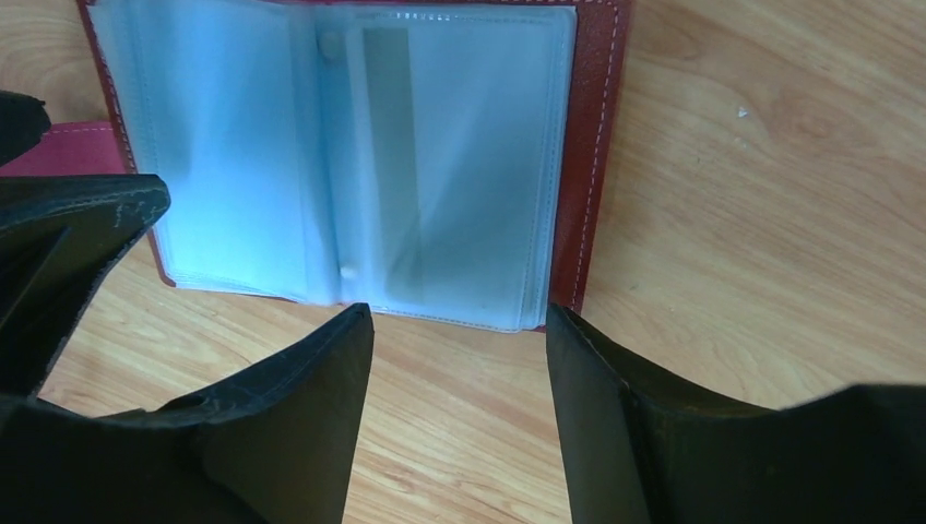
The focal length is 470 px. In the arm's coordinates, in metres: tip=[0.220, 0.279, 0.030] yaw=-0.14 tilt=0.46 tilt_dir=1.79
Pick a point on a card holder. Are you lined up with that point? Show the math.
Card holder: at (345, 128)
Going straight down, the gripper lands at: (445, 300)
Gap right in the image ~ -0.028 m
Gap up in the image ~ 0.057 m
Image right, in the arm's axes = (cos(yaw), sin(yaw)) = (cos(-0.14), sin(-0.14)) = (0.990, -0.140)
Image up, in the arm's axes = (-sin(yaw), cos(yaw)) = (0.140, 0.990)
Move = gap right * image right + gap up * image up = -0.028 * (0.990, -0.140) + 0.057 * (0.140, 0.990) = (-0.020, 0.060) m
New position = tip + move = (0.220, 0.279) + (-0.020, 0.060) = (0.200, 0.339) m
Length of the move = sqrt((-0.020)**2 + 0.060**2) = 0.063 m
Lined up (within 0.02 m)? 0.063 >= 0.02, so no
